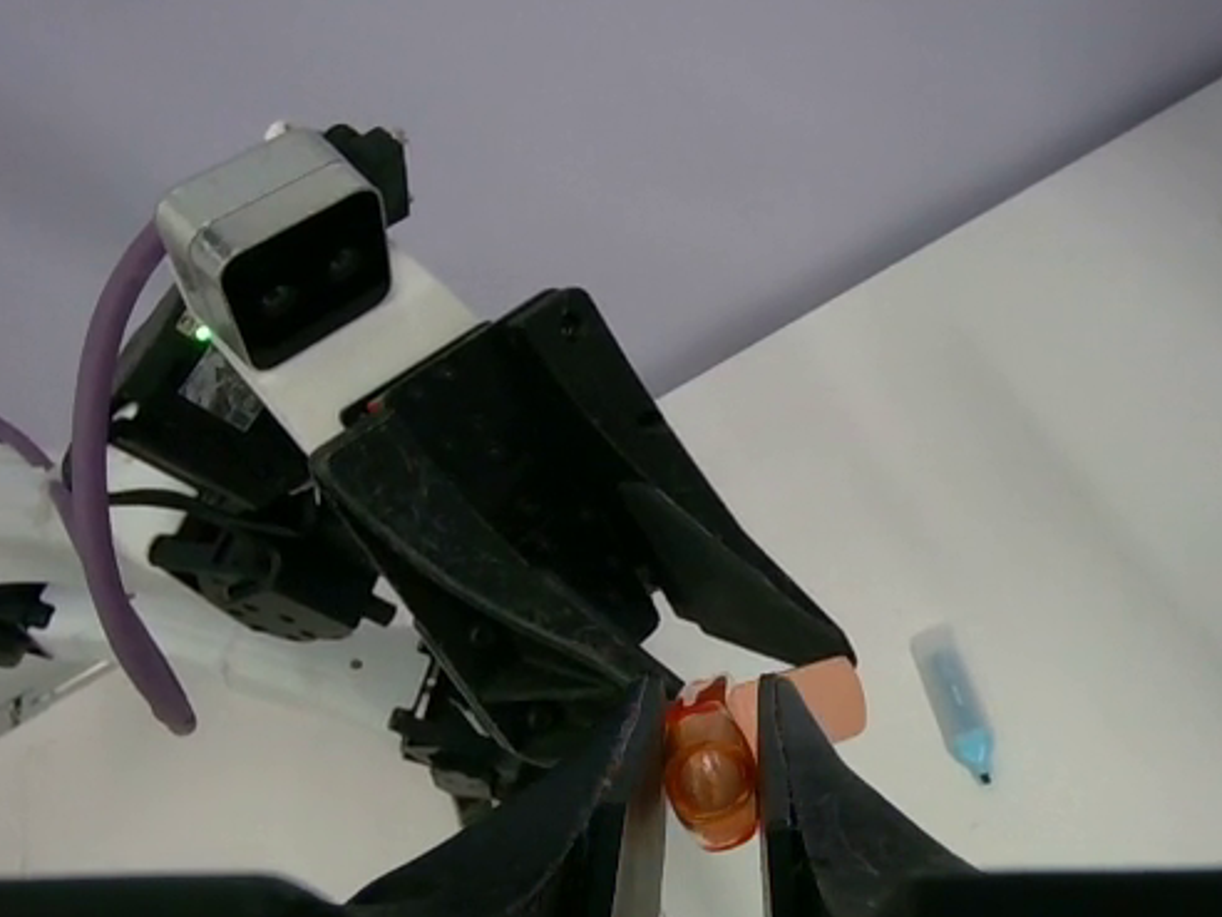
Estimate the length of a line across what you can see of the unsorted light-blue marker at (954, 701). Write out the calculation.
Physical size ≈ 10.3 cm
Edge pixels: (927, 632), (988, 784)
Size in the image = √((988 − 927)² + (784 − 632)²) = 164 px
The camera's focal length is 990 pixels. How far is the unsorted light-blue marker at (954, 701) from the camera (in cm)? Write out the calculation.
Distance from the camera = focal length × physical size / size in the image = 990 × 10.3 / 164 = 62.2 cm
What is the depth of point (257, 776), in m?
0.747
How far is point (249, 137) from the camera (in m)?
0.577
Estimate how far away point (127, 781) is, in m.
0.789
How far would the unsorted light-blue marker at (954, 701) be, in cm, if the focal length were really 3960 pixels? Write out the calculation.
Distance from the camera = focal length × physical size / size in the image = 3960 × 10.3 / 164 = 248.7 cm
